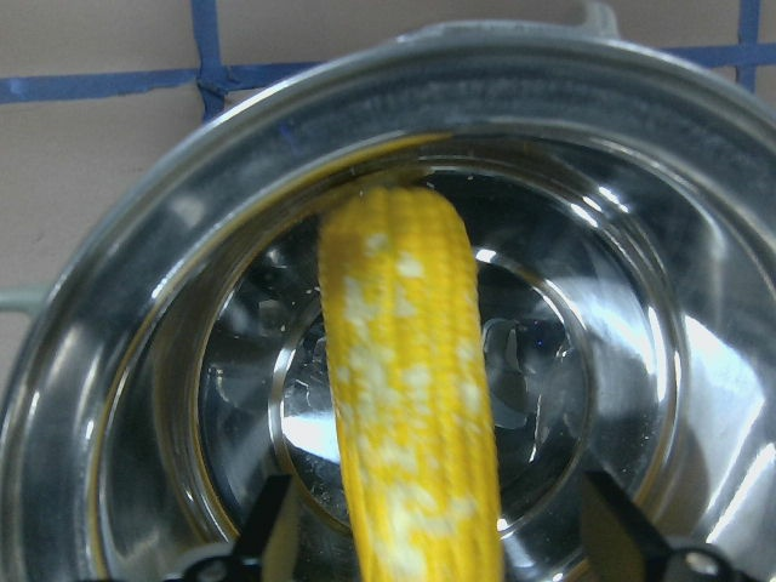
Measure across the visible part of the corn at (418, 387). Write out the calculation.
Actual span ≈ 4.7 cm
Endpoints: (333, 396), (485, 380)
Apparent span = √((485 − 333)² + (396 − 380)²) = 153 px
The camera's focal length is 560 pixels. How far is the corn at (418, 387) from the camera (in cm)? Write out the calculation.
Distance = focal length × actual span / apparent span = 560 × 4.7 / 153 = 17.2 cm
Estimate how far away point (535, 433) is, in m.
0.245
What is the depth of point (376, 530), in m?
0.170
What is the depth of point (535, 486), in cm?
24.9
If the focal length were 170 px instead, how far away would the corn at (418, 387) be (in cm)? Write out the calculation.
Distance = focal length × actual span / apparent span = 170 × 4.7 / 153 = 5.2 cm
